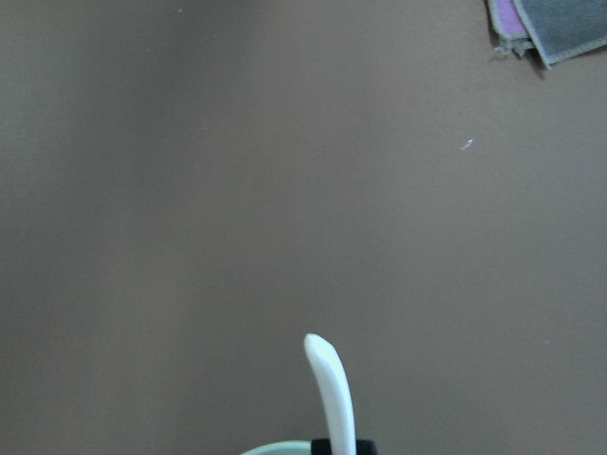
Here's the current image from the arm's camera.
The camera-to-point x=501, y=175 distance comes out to 0.31m.
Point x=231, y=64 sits 0.36m from the camera.
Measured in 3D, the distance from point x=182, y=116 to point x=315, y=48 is 0.12m.
